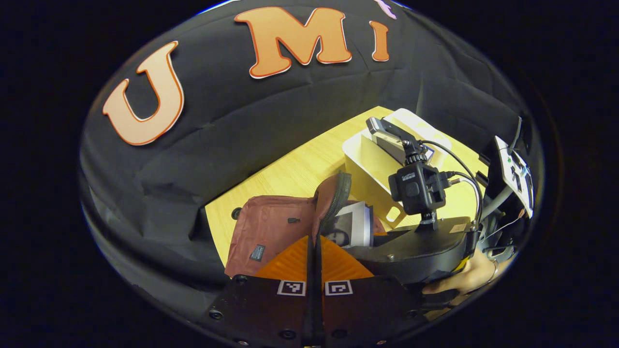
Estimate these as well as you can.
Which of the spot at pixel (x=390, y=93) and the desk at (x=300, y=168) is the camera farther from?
the spot at pixel (x=390, y=93)

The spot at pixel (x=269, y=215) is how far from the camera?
about 39.2 cm

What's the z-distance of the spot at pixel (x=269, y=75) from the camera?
about 32.7 cm

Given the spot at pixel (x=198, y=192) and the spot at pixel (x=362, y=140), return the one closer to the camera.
the spot at pixel (x=362, y=140)

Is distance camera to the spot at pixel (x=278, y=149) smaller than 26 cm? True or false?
false

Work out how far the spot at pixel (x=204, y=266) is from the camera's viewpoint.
about 42.2 cm

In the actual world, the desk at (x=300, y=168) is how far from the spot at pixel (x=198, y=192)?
about 41.7 cm

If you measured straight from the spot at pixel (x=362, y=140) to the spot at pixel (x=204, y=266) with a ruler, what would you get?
about 79.0 cm

